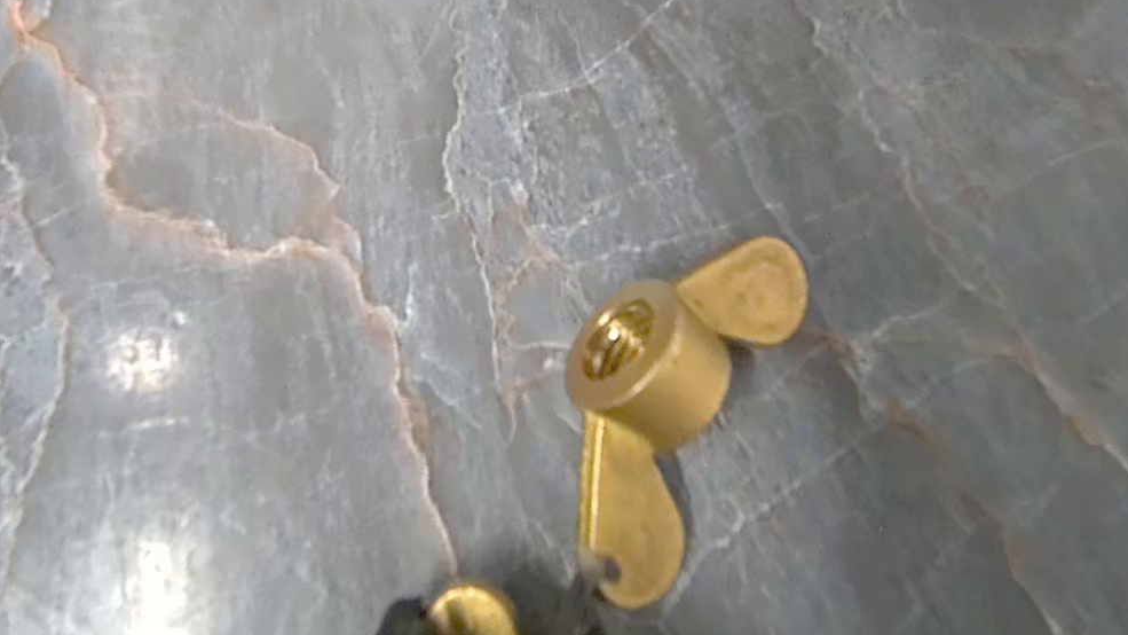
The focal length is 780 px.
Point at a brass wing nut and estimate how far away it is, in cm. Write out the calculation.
Position in the image: (652, 359)
Opposite edges: (581, 549), (727, 251)
Apparent size = √((727 - 581)² + (549 - 251)²) = 332 px
Physical size ≈ 4.1 cm
Depth = focal length × physical size / apparent size = 780 × 4.1 / 332 = 9.6 cm
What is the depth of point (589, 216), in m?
0.115
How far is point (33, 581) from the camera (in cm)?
10.2
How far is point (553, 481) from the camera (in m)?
0.104
